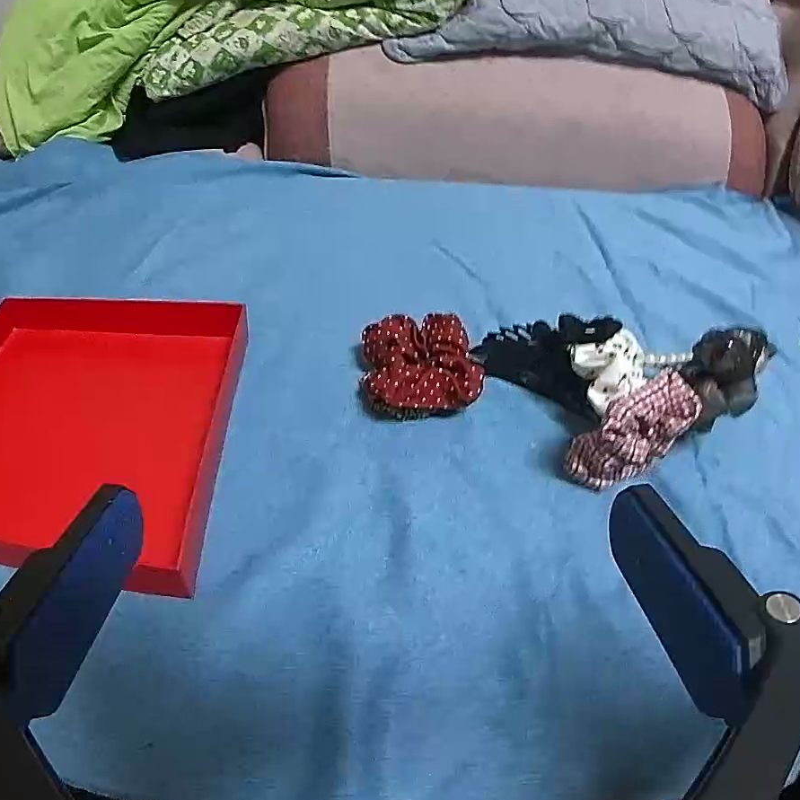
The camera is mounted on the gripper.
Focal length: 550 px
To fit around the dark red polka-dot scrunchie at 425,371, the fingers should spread 0.081 metres.
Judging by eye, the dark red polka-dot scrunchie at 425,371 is 0.375 metres from the camera.
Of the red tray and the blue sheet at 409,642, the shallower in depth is the blue sheet.
